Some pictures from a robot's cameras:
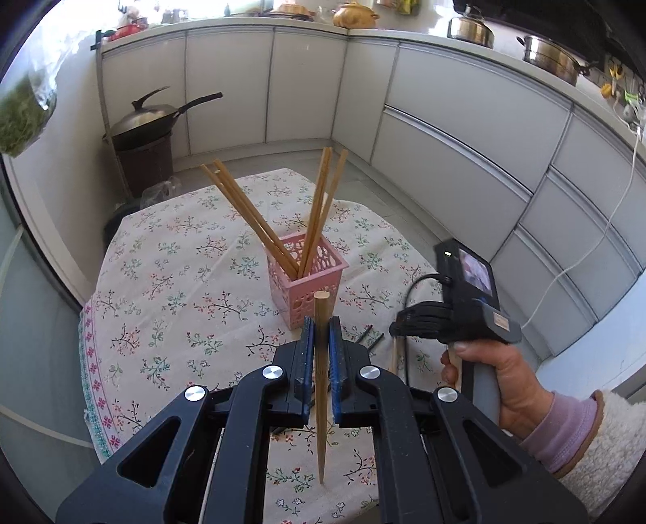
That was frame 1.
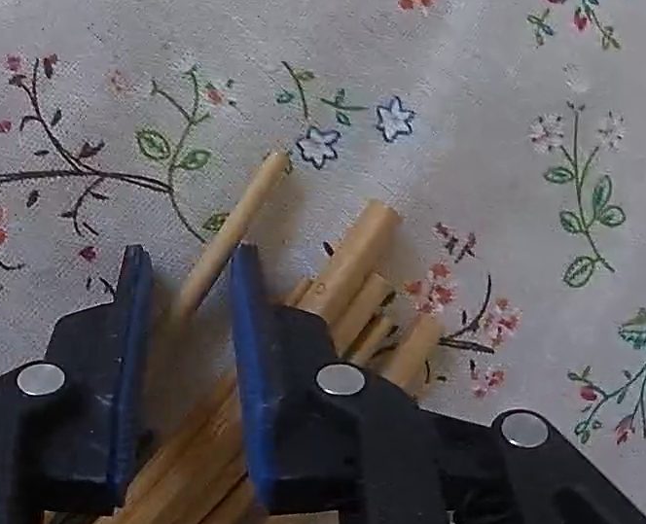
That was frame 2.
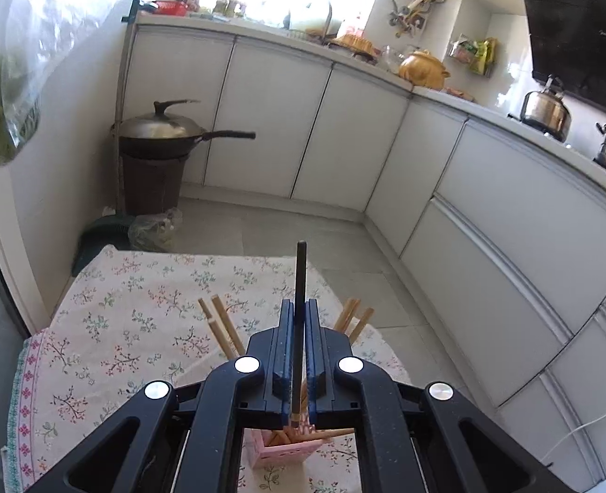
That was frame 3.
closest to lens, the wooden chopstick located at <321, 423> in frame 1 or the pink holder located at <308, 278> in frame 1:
the wooden chopstick
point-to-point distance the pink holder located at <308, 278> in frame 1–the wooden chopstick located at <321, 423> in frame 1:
150mm
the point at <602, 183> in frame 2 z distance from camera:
145mm
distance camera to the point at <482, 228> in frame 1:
723mm
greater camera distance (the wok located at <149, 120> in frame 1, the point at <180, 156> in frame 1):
the point at <180, 156> in frame 1
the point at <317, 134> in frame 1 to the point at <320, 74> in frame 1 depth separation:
293mm
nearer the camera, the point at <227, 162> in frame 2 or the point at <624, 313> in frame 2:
the point at <227, 162> in frame 2
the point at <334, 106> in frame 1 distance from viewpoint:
1217mm
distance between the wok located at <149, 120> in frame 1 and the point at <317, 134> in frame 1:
956mm
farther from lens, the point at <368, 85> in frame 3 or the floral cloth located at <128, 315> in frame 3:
the point at <368, 85> in frame 3
